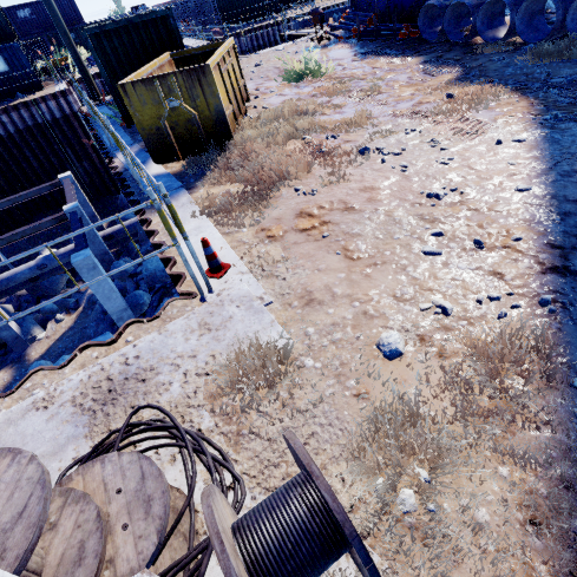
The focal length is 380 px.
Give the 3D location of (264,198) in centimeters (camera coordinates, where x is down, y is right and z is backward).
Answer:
(-142, -35, -587)

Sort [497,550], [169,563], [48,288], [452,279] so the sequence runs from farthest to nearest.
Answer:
[48,288] > [452,279] > [169,563] > [497,550]

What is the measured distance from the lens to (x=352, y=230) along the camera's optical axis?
15.7 ft

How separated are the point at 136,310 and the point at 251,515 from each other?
46.2 feet

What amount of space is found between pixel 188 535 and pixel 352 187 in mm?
4646

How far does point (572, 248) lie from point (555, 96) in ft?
17.3

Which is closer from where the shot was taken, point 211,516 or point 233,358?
point 211,516

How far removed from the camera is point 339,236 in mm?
4737

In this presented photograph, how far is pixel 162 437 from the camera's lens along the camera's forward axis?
307 centimetres

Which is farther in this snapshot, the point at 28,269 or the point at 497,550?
the point at 28,269

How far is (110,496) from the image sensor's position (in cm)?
237

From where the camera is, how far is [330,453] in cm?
270

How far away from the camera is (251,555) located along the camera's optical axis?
1.86 m

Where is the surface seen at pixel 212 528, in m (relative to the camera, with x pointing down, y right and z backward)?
(1.05, -0.33, -1.77)

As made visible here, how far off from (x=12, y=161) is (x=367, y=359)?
2677 centimetres

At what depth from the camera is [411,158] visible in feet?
19.5

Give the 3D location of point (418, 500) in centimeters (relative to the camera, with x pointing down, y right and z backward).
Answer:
(130, 81, -236)

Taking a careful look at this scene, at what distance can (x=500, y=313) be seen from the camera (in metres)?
3.20

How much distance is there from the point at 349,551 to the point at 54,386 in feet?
10.6

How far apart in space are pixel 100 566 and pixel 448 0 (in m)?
14.9

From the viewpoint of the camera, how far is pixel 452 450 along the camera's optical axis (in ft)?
7.82

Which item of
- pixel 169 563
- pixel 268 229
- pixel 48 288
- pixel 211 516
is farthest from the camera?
pixel 48 288

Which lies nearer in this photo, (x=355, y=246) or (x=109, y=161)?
(x=355, y=246)
